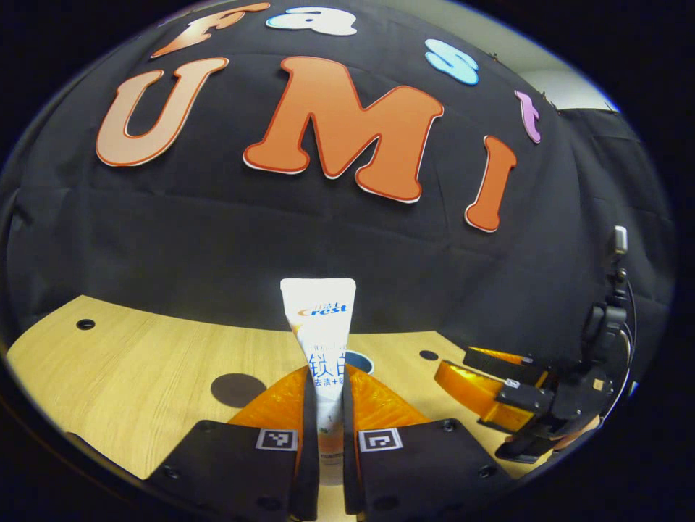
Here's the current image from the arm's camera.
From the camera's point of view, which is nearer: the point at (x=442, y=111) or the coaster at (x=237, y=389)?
The coaster at (x=237, y=389) is nearer.
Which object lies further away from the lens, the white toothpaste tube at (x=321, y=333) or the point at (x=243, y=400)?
It would be the point at (x=243, y=400).
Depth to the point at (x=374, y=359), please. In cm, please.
About 50.1 cm from the camera.
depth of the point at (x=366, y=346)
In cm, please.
About 55.9 cm from the camera.
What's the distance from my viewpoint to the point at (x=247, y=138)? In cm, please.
Around 34.1 cm.
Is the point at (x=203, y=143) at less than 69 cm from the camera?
Yes.
